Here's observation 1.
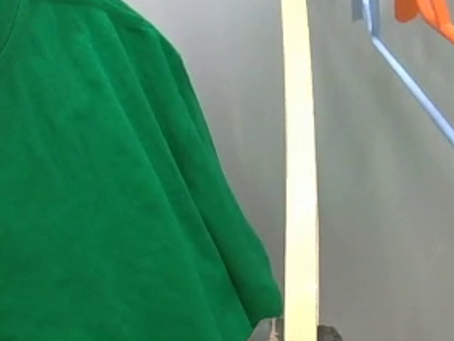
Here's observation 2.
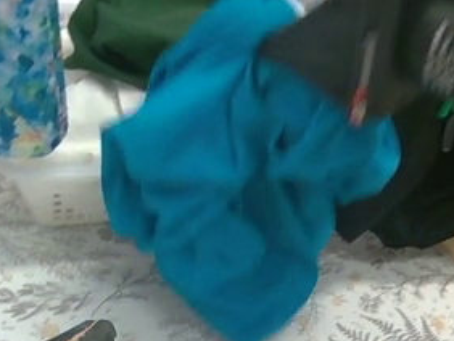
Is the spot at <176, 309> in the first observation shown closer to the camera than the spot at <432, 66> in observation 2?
nope
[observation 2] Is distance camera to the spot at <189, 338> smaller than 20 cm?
nope
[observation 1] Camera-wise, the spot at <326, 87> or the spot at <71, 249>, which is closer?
the spot at <71, 249>
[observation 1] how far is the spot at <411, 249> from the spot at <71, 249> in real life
about 29 cm
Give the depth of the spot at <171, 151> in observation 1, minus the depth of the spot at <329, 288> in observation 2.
-20 cm
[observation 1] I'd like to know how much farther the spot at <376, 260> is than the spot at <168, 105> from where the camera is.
about 11 cm
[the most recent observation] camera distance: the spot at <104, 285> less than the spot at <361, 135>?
nope
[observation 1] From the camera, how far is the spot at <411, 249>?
about 50 cm
